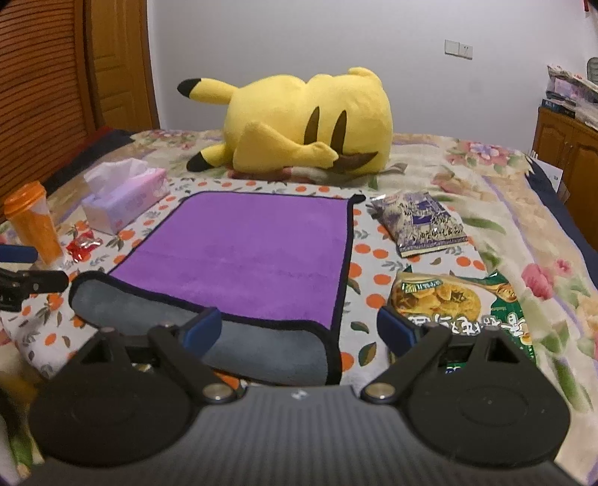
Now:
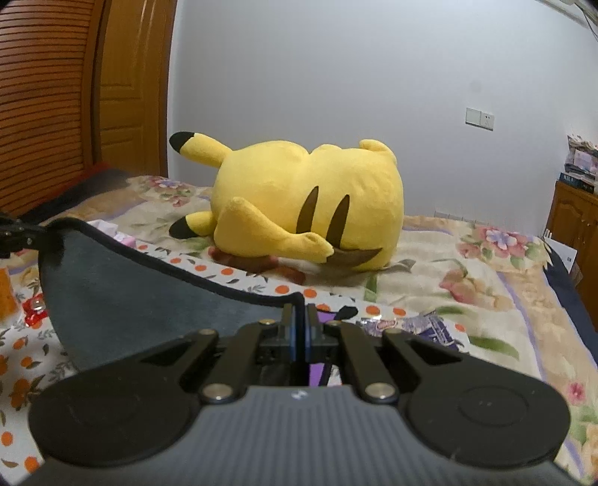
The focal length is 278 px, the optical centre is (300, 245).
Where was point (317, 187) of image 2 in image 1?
[317, 107]
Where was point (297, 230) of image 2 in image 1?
[306, 143]
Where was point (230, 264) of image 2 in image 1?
[251, 178]
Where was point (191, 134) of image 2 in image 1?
[198, 79]
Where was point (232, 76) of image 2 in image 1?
[213, 30]
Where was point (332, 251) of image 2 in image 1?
[337, 156]
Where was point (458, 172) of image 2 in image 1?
[442, 98]
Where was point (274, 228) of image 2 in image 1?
[287, 141]
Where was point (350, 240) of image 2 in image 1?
[351, 146]
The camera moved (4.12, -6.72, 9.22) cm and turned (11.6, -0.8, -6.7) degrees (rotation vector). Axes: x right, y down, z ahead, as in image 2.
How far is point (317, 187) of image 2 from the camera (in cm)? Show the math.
Match in image 1: (317, 107)
Lens distortion: too large to triangulate
Estimated depth ≈ 48.3 cm
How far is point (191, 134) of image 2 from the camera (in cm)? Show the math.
Match in image 1: (198, 79)
Lens distortion: too large to triangulate
Estimated depth ≈ 55.2 cm
